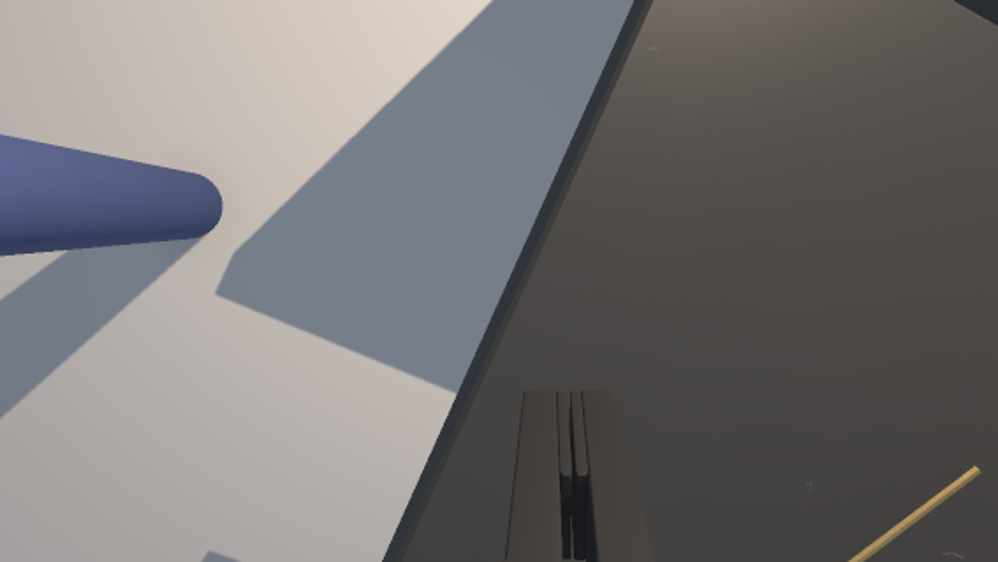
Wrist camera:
the driver bit at [916, 515] position wrt fingertips ... Right: 14.3 centimeters, down: 11.1 centimeters and forward: 8.5 centimeters
forward gap from the gripper tips along the tool axis to pixel [917, 367] ... 11.0 centimeters
left-right and up-down from the gripper axis to pixel [620, 148] ... Right: 2.3 centimeters and up: 2.5 centimeters
forward distance from fingertips along the tool axis to pixel [620, 148] ... 12.2 centimeters
pixel [917, 367] horizontal side vs hand ... Right
